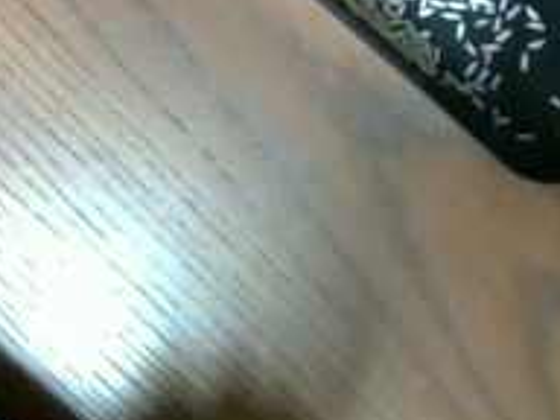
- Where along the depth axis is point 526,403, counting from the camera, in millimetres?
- 358 millimetres.
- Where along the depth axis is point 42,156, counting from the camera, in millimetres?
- 360 millimetres.
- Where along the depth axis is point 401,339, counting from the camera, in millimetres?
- 359 millimetres.
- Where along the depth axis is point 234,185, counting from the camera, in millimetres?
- 357 millimetres.
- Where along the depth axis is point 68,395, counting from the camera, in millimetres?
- 367 millimetres.
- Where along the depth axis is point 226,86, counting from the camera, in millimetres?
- 354 millimetres.
